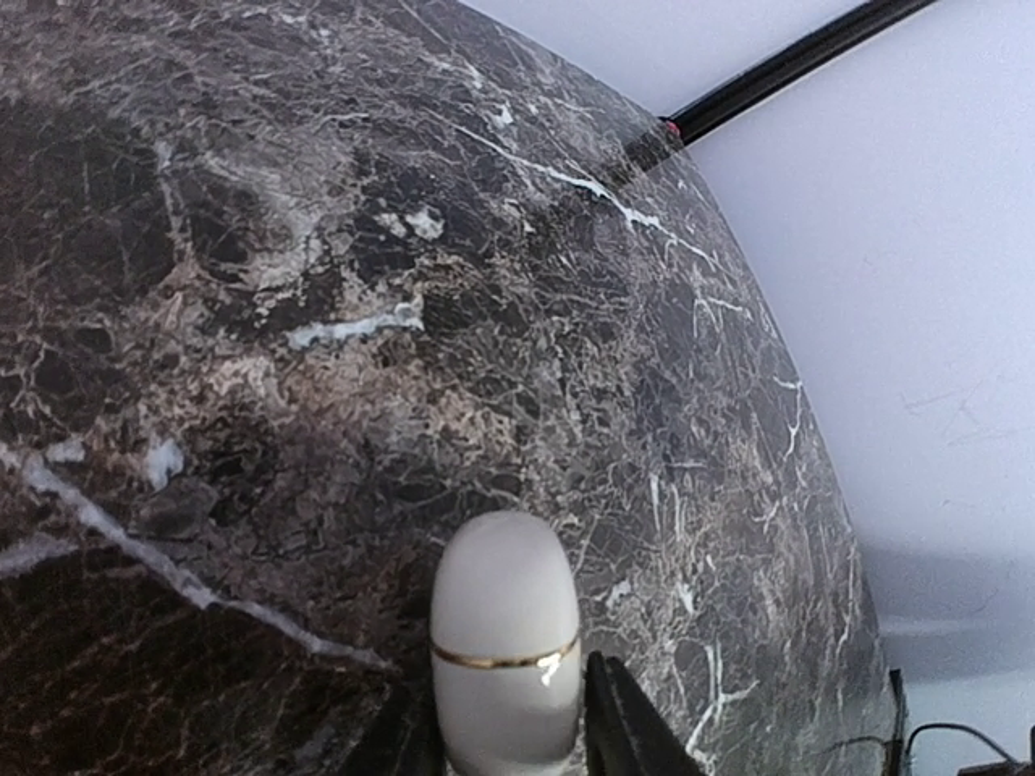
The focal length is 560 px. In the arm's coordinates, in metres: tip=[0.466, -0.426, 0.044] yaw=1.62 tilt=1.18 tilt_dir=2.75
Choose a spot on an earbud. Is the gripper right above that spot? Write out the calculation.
Earbud: at (505, 602)
Going straight down, the gripper lands at: (517, 683)
Offset right in the image ≈ -0.025 m
Offset up in the image ≈ 0.009 m
Image right, in the arm's axes = (cos(yaw), sin(yaw)) = (cos(1.62), sin(1.62)) = (-0.049, 0.999)
Image up, in the arm's axes = (-sin(yaw), cos(yaw)) = (-0.999, -0.049)
Move = offset right × image right + offset up × image up = -0.025 × (-0.049, 0.999) + 0.009 × (-0.999, -0.049) = (-0.008, -0.025) m
Goal = tip + move = (0.466, -0.426) + (-0.008, -0.025) = (0.458, -0.451) m
Distance to move = √((-0.008)² + (-0.025)²) = 0.026 m
Lined up (within 0.02 m)? 0.026 ≥ 0.02, so no
